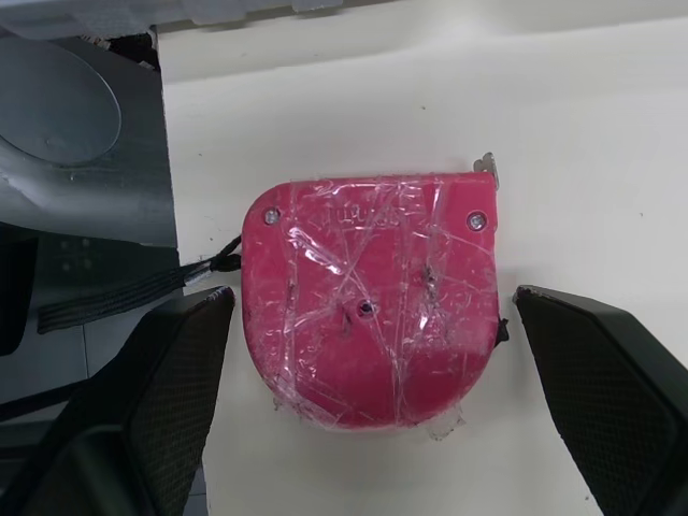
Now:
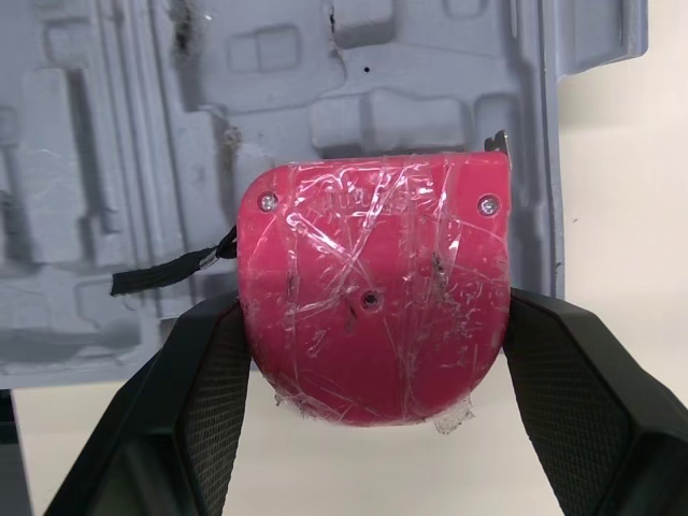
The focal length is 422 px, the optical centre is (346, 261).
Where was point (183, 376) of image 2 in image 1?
on the gripper
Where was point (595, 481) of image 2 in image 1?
on the gripper
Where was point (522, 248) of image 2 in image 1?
out of view
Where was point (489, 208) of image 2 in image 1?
moved
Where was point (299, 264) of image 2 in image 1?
moved
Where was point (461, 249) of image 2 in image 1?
moved
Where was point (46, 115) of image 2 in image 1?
out of view
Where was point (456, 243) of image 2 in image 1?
moved
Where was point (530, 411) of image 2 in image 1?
on the gripper
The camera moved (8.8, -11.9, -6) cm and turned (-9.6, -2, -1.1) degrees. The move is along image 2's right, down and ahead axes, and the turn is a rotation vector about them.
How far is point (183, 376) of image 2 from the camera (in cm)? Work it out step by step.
Match in image 1: it moves with the camera, so can't triangulate
Depth by eye ≈ 6.5 cm
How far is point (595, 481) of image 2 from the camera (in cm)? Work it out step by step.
Match in image 1: it moves with the camera, so can't triangulate
Depth by eye ≈ 6.4 cm
